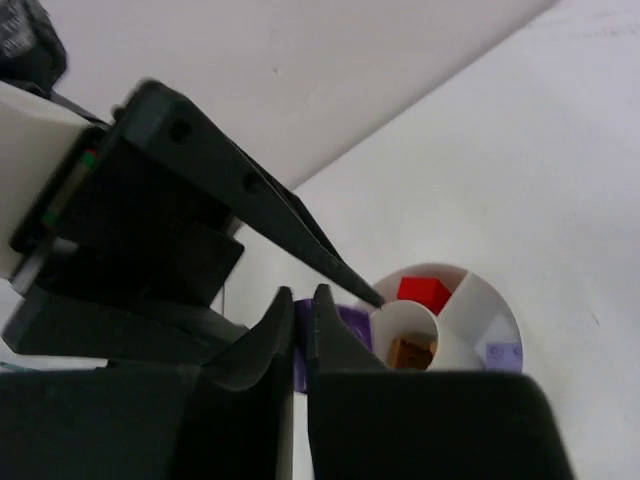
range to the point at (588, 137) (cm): 38.3
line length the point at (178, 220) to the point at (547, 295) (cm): 30.7
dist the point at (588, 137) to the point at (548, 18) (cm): 22.2
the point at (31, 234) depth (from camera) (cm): 13.2
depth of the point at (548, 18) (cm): 50.2
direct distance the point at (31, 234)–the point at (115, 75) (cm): 47.8
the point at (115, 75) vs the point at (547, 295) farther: point at (115, 75)
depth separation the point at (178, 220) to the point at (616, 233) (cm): 16.3
